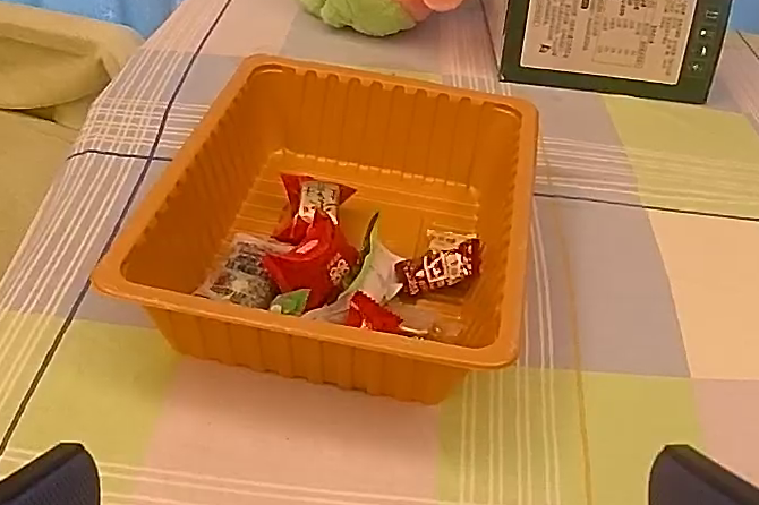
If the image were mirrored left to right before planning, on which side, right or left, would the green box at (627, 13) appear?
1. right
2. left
2
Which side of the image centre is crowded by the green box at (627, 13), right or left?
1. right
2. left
1
